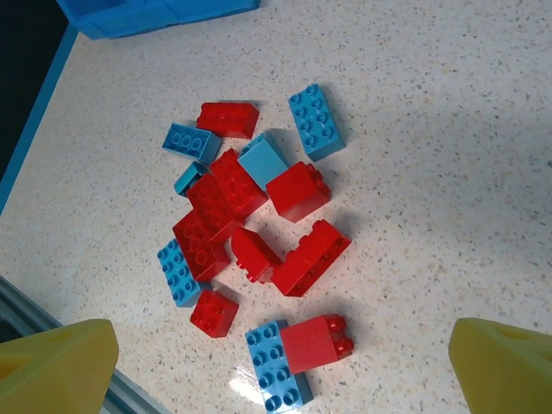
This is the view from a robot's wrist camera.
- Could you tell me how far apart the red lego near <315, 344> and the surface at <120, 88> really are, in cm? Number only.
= 45.5
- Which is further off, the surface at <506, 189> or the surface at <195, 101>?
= surface at <195, 101>
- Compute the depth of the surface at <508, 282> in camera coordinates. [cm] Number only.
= 21.8
